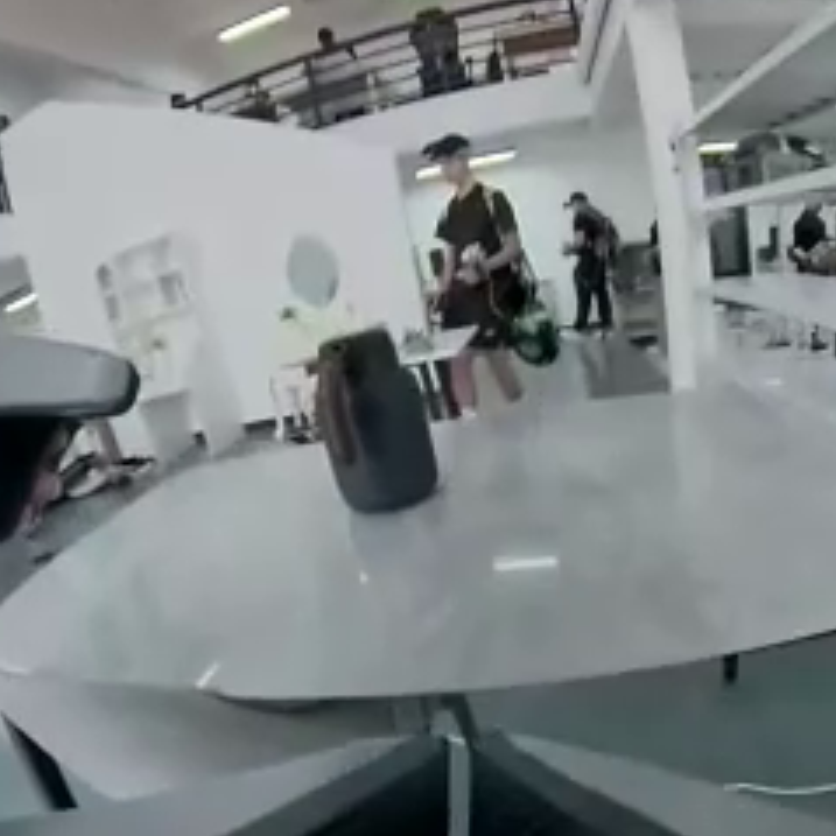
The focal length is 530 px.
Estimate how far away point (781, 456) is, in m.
0.58
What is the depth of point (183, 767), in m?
0.40
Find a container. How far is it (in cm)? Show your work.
Location: (376, 424)
Opposite edges: (320, 436), (425, 410)
Size in pixels = √((425 - 320)² + (436 - 410)²) = 108 px
True size ≈ 13.1 cm
Distance from the camera = focal length · true size / size in pixels = 530 · 13.1 / 108 = 64.3 cm
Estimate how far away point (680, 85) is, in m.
2.42
